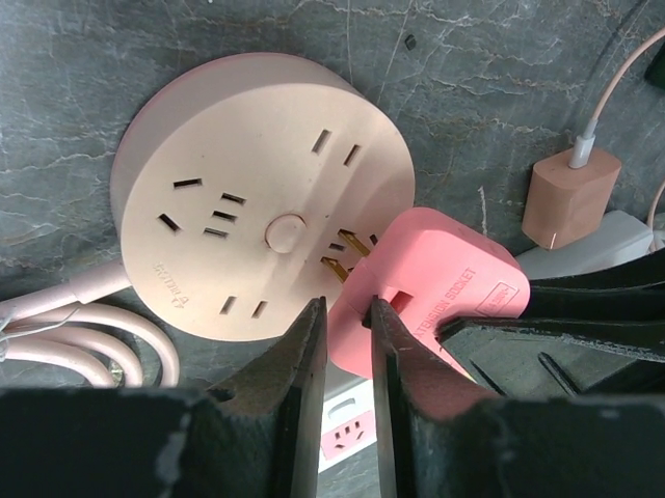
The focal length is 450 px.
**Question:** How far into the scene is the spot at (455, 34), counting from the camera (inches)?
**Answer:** 6.6 inches

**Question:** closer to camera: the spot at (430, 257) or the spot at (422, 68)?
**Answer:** The spot at (430, 257)

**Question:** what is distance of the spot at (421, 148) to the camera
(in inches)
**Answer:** 7.6 inches

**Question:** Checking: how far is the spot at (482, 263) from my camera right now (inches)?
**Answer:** 5.6 inches

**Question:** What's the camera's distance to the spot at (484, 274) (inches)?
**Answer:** 5.6 inches

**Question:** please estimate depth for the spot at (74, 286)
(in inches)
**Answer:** 5.9 inches

